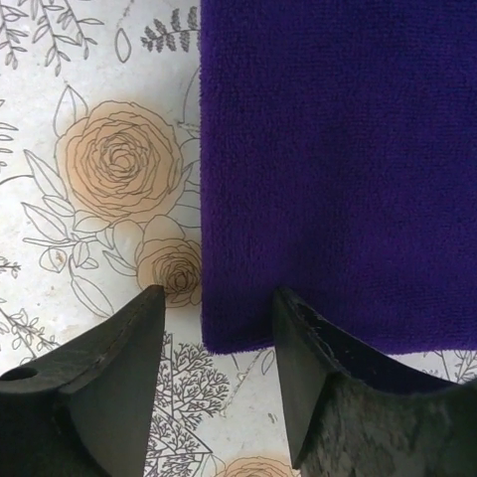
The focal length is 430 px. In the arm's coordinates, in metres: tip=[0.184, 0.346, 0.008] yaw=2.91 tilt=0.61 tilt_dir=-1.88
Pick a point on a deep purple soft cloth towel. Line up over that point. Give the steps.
Deep purple soft cloth towel: at (418, 124)
Spot straight below the gripper: (217, 293)
Offset right in the picture ≈ 0.062 m
Offset up in the picture ≈ 0.057 m
Picture right, in the arm's axes = (cos(yaw), sin(yaw)) = (cos(2.91), sin(2.91)) = (-0.973, 0.230)
Picture up, in the arm's axes = (-sin(yaw), cos(yaw)) = (-0.230, -0.973)
Move = offset right × picture right + offset up × picture up = 0.062 × (-0.973, 0.230) + 0.057 × (-0.230, -0.973) = (-0.073, -0.041) m
New position = tip + move = (0.184, 0.346) + (-0.073, -0.041) = (0.111, 0.305) m
Distance to move = √((-0.073)² + (-0.041)²) = 0.084 m
Already lined up (within 0.02 m)? 0.084 ≥ 0.02, so no
